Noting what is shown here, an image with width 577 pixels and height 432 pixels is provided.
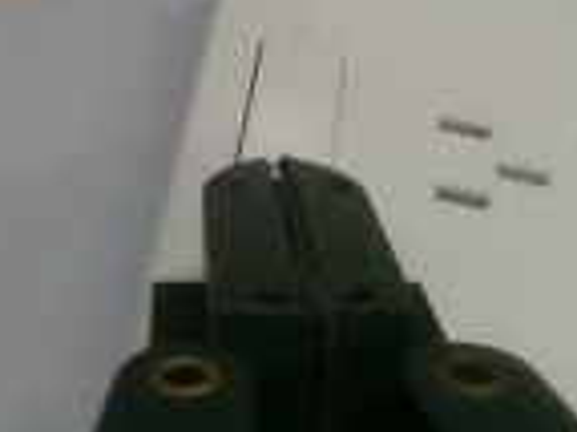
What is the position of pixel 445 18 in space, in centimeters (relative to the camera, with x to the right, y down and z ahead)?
(2.6, -3.3, 15.0)

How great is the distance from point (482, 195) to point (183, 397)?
0.08 meters

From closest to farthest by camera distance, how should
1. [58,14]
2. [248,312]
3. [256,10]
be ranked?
[248,312]
[256,10]
[58,14]

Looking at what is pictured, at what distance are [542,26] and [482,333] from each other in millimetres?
60

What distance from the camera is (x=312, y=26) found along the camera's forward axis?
0.14 m

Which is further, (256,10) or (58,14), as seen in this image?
(58,14)

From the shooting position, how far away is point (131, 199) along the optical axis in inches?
5.88

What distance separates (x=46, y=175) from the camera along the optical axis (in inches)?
5.86

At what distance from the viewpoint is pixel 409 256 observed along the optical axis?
0.411 feet

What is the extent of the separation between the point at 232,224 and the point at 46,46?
8.9cm

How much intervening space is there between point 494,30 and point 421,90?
0.02 meters

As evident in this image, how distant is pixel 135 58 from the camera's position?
0.541 ft

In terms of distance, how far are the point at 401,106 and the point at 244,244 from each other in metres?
0.06

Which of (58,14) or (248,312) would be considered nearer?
(248,312)

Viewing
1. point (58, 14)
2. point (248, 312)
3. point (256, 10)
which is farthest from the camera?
point (58, 14)

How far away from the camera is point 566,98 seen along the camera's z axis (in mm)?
146

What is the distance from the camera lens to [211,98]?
0.13m

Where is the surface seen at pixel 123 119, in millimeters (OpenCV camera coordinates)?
(-30, -18, 157)

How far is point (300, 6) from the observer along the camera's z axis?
0.14 meters

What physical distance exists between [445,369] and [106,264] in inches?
3.18

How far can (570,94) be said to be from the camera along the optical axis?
0.15 m

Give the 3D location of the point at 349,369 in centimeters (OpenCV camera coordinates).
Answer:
(0.5, 1.3, 7.7)
